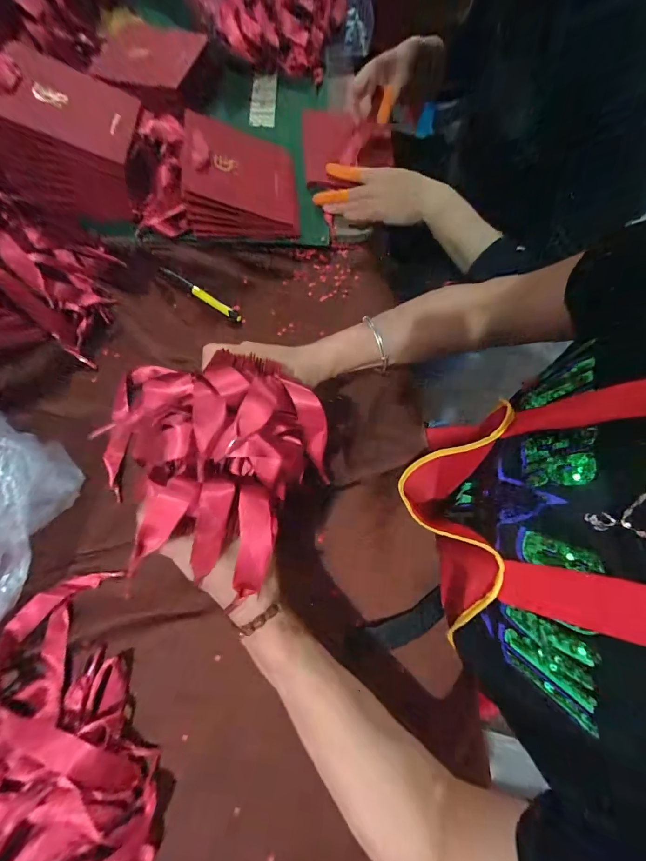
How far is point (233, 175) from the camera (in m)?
0.417
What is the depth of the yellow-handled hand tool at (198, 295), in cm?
43.7
